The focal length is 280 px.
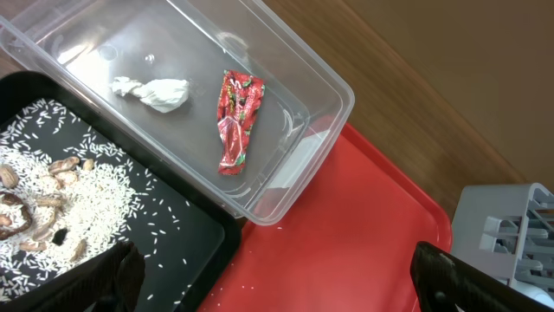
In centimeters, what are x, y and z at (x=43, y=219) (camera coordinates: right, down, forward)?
(-22.1, 5.9, 26.2)

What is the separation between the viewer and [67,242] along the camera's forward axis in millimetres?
268

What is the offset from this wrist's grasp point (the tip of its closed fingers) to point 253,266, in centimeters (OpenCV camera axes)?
(-2.8, 9.7, 23.9)

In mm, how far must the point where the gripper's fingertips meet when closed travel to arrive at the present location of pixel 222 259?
234

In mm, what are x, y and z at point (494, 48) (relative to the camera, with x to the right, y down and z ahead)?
(331, -165, 424)

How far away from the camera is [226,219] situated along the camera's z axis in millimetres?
321

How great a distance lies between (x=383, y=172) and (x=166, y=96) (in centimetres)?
32.7

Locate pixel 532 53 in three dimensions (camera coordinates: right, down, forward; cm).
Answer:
(37.1, -15.0, 40.5)

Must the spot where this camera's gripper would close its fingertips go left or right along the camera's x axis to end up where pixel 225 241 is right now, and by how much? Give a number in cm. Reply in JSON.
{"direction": "left", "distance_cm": 5.9}

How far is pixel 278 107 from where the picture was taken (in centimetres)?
38.9

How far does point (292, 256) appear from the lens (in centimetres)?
35.5

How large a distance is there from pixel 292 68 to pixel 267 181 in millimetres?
144

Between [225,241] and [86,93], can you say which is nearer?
[86,93]

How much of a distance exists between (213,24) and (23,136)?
0.805 ft

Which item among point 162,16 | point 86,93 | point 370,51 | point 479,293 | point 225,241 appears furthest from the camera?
point 370,51

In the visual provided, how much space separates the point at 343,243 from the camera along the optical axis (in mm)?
386

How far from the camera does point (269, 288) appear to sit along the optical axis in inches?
13.25

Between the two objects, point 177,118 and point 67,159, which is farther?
point 177,118

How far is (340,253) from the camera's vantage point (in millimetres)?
382

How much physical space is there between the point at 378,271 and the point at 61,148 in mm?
420

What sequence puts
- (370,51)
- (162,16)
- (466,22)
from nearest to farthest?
(162,16), (466,22), (370,51)

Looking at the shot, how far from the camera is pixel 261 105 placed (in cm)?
38.1

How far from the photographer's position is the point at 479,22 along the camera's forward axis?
1.340ft

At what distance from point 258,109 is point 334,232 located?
195mm

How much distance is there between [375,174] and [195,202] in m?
0.269

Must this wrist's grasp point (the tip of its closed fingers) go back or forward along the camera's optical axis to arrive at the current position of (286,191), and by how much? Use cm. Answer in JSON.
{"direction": "forward", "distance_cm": 17.9}

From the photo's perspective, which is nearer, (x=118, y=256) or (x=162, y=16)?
(x=118, y=256)
